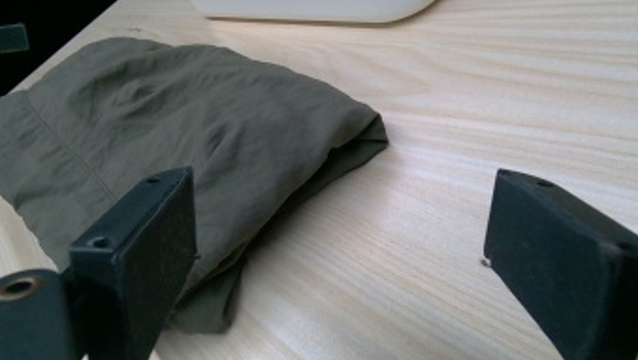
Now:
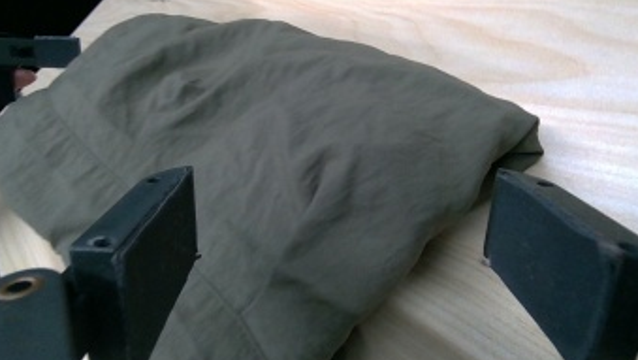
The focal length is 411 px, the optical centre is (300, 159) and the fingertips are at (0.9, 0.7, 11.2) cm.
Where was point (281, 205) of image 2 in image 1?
[191, 163]
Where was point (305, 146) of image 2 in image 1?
[214, 124]
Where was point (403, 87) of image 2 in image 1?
[292, 90]
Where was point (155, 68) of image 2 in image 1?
[118, 76]
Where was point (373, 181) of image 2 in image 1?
[253, 145]
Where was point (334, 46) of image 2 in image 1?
[258, 65]
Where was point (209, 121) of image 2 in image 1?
[155, 115]
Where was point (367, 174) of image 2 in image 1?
[249, 140]
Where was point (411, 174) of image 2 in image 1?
[279, 140]
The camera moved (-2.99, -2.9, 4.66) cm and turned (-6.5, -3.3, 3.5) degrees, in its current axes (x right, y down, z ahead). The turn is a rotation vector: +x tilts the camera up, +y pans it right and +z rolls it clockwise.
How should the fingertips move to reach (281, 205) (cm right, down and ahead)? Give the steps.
Same point in image 1: (191, 163)
Lens distortion: small
With the camera's turn undone = (191, 163) rotated by (6.5, 3.3, -3.5) degrees = (215, 122)
Parallax in y = 122 − 205 = -83 px
Pixels from centre = 122 − 159 = -37 px
Depth = (focal length × move down − pixels from centre × move ahead) / parallax = (411 × (-2.9) − (-37) × 4.66) / (-83) = (-1191.9 − (-172.42)) / (-83) = -1019.48 / (-83) = 12.3 cm
Right of the camera = (x − centre x) × depth / focal length = (281 − 300) × 12.3 / 411 = -0.6 cm
Down from the camera = (y − centre y) × depth / focal length = (205 − 159) × 12.3 / 411 = 1.4 cm
From the fingertips = (right, down, depth) − fingertips = (-0.6, 1.4, 12.3) − (0.9, 0.7, 11.2) = (-1.5, 0.7, 1.1) cm
Is that point where the fingertips would close? maybe
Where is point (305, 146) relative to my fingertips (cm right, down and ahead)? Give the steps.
Same point in image 1: (214, 124)
Lens distortion: small
With the camera's turn undone = (214, 124) rotated by (6.5, 3.3, -3.5) degrees = (234, 82)
Parallax in x = 234 − 305 = -71 px
Pixels from centre = 234 − 300 = -66 px
Depth = (focal length × move right − pixels from centre × move ahead) / parallax = (411 × (-2.99) − (-66) × 4.66) / (-71) = (-1228.89 − (-307.56)) / (-71) = -921.33 / (-71) = 13.0 cm
Right of the camera = (x − centre x) × depth / focal length = (305 − 300) × 13.0 / 411 = 0.2 cm
Down from the camera = (y − centre y) × depth / focal length = (146 − 159) × 13.0 / 411 = -0.4 cm
From the fingertips = (right, down, depth) − fingertips = (0.2, -0.4, 13.0) − (0.9, 0.7, 11.2) = (-0.7, -1.1, 1.8) cm
Is that point where the fingertips would close? no
